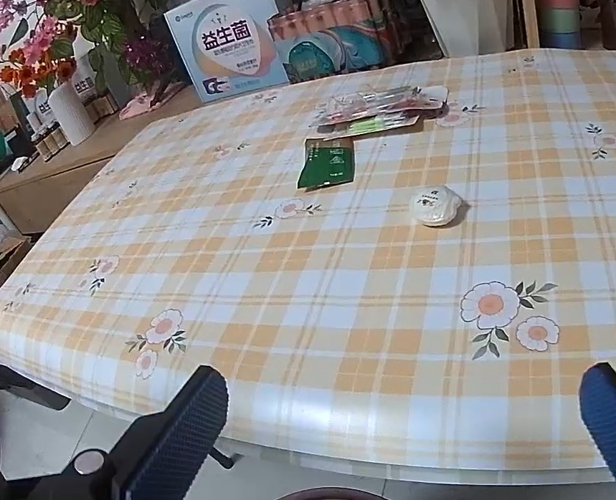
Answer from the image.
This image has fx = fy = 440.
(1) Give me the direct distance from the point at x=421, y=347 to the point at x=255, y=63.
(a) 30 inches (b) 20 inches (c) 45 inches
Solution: (a)
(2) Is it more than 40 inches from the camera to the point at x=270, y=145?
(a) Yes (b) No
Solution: (b)
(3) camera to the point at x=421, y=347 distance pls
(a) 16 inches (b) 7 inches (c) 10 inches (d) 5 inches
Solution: (c)
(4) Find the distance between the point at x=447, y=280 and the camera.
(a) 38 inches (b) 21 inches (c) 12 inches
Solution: (c)
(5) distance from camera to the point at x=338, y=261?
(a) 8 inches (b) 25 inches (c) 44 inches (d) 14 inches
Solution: (d)
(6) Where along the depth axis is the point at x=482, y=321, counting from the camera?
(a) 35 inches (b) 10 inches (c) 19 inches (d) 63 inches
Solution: (b)
